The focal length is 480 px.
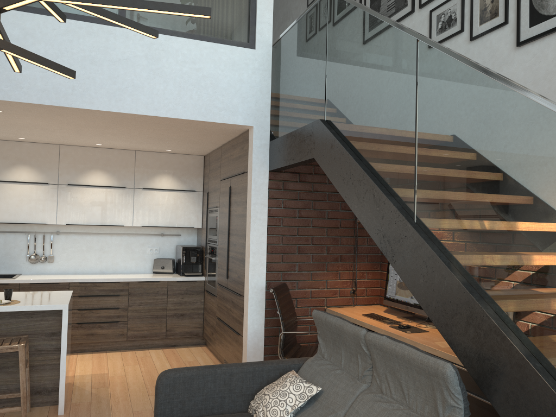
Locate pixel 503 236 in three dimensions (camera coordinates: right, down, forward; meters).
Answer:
(0.89, 0.11, 1.89)

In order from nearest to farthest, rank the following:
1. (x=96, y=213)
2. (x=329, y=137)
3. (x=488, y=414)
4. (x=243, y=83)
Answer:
1. (x=488, y=414)
2. (x=329, y=137)
3. (x=243, y=83)
4. (x=96, y=213)

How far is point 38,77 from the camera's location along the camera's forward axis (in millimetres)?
3730

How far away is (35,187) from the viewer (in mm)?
5575

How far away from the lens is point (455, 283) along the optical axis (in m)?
2.07

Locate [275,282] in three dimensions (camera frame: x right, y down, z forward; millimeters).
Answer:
(-22, 670, 4383)

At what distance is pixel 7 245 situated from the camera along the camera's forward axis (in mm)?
5741

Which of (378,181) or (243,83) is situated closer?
(378,181)

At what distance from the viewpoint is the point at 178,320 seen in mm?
5853

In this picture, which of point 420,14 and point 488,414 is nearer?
point 488,414

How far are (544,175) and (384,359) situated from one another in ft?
3.68

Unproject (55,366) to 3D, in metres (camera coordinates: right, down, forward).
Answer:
(-1.82, 1.28, 3.92)

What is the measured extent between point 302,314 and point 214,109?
2.02 metres

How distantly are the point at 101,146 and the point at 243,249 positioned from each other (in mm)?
2447

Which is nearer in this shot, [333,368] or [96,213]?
[333,368]

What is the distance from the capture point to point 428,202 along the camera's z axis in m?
2.33

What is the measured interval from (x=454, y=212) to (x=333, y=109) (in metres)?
1.42

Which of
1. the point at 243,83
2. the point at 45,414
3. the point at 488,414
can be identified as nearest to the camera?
the point at 488,414

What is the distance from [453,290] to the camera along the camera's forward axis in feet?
6.83

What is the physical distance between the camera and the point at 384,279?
4731mm

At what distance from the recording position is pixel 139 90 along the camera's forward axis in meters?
4.00

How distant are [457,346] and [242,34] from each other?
3363 mm

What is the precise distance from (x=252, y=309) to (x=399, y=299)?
1294 millimetres
